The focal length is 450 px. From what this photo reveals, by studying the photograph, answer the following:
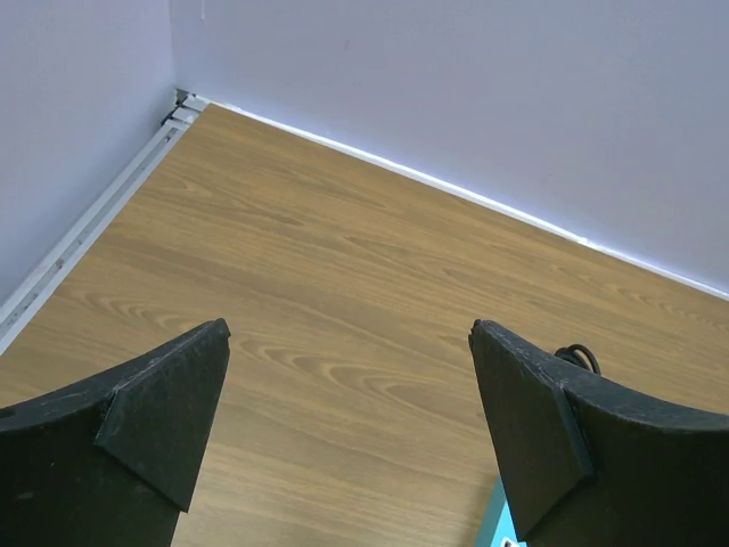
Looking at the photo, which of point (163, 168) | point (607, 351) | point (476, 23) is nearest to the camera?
point (476, 23)

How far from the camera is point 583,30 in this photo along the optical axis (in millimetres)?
452

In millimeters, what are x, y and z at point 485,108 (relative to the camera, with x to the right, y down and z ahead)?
(144, -208, 540)

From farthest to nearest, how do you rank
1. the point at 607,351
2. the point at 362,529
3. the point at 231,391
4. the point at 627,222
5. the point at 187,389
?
the point at 627,222, the point at 607,351, the point at 231,391, the point at 362,529, the point at 187,389

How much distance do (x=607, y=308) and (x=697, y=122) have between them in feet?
0.776

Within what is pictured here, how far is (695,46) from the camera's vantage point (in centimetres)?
44.3

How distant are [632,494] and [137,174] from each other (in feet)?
1.809

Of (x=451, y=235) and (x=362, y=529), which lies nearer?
(x=362, y=529)

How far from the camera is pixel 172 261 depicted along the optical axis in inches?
17.18

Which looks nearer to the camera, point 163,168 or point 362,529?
point 362,529

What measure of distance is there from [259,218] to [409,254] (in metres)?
0.179

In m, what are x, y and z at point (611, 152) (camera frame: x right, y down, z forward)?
(0.302, -0.158, 0.548)

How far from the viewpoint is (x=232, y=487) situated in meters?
0.341

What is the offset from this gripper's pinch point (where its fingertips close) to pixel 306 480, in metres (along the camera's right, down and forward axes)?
(-0.043, 0.146, 0.209)

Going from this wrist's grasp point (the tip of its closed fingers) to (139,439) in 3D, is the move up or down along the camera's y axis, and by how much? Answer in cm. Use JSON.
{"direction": "down", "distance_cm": 1.8}

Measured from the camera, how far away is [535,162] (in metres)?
0.581

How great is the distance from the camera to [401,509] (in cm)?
36.6

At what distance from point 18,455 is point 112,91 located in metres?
0.518

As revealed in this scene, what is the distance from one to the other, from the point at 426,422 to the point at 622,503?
0.366m

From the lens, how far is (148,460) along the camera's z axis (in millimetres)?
97

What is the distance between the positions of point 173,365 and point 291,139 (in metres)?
0.525

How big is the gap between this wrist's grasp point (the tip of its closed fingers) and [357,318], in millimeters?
311

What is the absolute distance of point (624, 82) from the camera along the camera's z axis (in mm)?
483

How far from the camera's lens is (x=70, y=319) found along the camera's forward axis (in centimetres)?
37.7

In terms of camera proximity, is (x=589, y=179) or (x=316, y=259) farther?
(x=589, y=179)

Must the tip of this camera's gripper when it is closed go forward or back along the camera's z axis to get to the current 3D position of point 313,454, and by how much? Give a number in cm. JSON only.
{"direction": "forward", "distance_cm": 22.2}

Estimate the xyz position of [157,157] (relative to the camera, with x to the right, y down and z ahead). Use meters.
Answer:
(-0.245, -0.142, 0.516)
